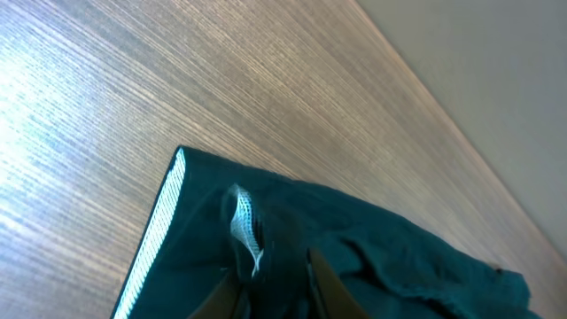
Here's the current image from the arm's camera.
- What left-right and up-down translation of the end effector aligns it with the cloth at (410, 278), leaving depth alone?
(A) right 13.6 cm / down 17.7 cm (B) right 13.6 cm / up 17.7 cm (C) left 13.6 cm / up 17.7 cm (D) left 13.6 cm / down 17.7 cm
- A
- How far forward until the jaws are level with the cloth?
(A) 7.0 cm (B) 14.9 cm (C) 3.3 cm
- B
